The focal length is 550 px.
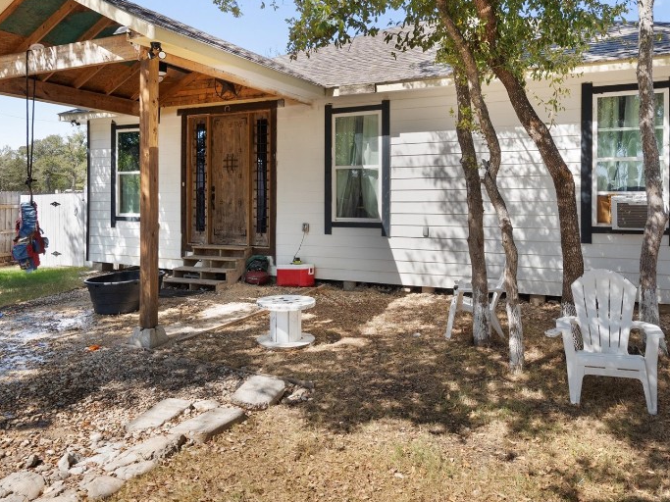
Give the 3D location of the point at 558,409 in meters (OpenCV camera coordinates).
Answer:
(1.52, 1.07, 3.76)

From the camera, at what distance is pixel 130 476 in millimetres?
2936

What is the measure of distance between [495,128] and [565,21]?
2714mm

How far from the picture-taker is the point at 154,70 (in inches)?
198

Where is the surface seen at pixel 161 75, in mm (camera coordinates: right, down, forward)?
(-1844, -1876, 5807)

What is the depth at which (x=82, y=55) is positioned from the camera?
5.52m

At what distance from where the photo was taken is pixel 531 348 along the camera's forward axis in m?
5.05

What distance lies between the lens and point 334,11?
5042 mm

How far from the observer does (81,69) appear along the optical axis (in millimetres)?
7077

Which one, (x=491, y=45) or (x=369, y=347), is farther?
(x=369, y=347)

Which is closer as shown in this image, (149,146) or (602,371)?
(602,371)

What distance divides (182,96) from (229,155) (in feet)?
3.94

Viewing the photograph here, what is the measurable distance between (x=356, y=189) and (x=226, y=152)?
246 cm

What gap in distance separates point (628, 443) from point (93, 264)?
31.5 feet

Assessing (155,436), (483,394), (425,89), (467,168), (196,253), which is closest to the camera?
(155,436)

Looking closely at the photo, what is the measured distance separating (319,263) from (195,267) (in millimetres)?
1975

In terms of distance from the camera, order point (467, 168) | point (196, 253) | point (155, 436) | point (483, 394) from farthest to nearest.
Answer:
point (196, 253)
point (467, 168)
point (483, 394)
point (155, 436)

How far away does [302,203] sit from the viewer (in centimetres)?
840

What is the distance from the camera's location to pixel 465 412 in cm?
373

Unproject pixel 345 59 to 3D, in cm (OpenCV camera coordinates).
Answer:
(19, -331, 923)

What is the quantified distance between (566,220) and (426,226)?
3.01 m

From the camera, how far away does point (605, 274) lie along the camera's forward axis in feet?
13.4

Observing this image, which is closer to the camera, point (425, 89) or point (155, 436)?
point (155, 436)
